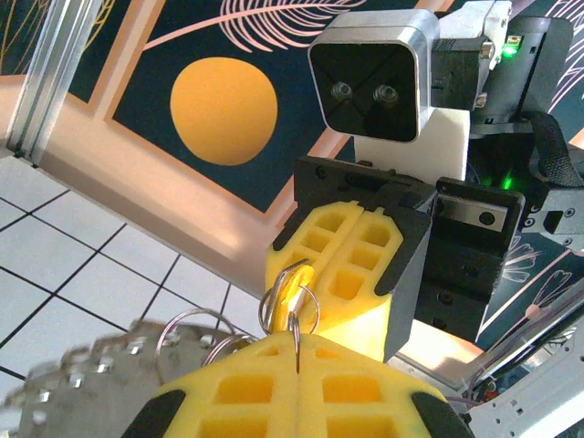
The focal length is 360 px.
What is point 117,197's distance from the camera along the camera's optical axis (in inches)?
26.15

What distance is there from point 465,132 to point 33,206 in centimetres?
55.6

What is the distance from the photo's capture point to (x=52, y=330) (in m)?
0.383

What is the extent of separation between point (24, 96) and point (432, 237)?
25.80 inches

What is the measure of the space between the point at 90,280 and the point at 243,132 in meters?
0.325

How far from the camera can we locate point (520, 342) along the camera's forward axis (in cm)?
74.3

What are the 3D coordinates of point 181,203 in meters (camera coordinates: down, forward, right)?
(-0.033, 0.667, -0.202)

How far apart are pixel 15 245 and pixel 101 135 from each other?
0.253 meters

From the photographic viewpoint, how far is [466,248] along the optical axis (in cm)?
15.2

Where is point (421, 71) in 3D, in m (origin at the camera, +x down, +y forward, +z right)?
(-0.050, 0.119, 0.044)

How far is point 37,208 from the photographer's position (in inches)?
19.72

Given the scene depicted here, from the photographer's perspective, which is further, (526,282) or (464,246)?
(526,282)

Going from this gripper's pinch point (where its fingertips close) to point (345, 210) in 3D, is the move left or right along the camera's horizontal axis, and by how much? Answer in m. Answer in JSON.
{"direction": "right", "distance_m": 0.021}

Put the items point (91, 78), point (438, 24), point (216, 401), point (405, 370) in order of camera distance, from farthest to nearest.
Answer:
point (405, 370) > point (91, 78) > point (438, 24) > point (216, 401)

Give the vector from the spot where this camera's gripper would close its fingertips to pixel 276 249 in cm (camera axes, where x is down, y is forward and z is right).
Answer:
(-2.3, 4.6, -0.7)

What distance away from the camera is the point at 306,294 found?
0.116m

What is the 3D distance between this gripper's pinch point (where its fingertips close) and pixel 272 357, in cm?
1.8

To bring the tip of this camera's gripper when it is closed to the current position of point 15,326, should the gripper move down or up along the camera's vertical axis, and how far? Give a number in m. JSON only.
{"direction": "down", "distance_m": 0.073}

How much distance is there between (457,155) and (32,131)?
0.676m

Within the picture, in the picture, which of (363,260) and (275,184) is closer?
(363,260)

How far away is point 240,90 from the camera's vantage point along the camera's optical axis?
1.917 feet

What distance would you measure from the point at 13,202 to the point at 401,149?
53.3 centimetres

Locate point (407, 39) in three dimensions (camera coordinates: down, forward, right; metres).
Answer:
(-0.057, 0.113, 0.037)

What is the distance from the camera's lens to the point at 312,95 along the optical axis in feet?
1.920

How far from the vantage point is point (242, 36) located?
551 mm

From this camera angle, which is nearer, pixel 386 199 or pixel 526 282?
pixel 386 199

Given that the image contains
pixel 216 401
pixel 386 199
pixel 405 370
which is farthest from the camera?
pixel 405 370
